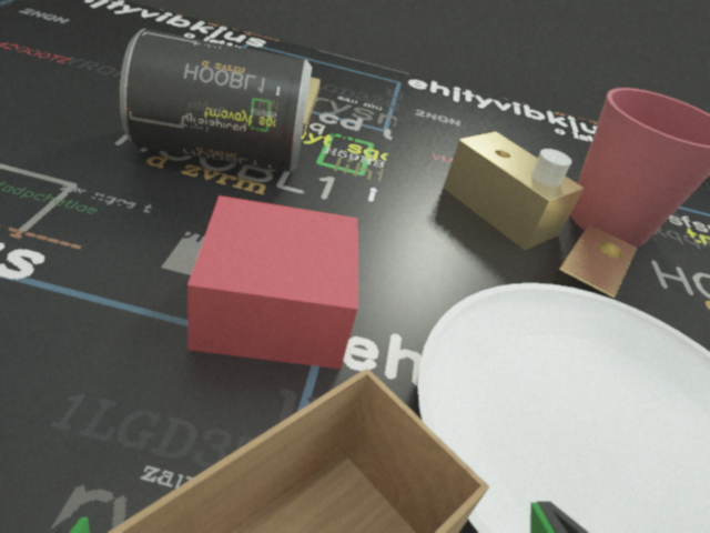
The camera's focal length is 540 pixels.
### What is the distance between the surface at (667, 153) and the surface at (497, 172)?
0.10 m.

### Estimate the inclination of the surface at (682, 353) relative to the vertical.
64°.

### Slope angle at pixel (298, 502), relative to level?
0°.

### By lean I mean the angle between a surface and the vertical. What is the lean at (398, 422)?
0°.

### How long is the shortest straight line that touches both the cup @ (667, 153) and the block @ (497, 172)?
0.02 m.

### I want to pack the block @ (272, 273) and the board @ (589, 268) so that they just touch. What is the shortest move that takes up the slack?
0.13 m.

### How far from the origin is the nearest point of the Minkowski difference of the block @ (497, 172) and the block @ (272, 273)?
0.13 m.

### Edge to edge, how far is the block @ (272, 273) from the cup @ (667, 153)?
0.19 m.

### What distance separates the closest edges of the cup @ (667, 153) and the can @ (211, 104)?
0.20 m.

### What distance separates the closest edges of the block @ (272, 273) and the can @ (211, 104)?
0.07 m.

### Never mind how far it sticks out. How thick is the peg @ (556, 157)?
0.02 m.

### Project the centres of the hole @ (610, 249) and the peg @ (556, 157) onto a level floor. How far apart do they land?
0.06 m.

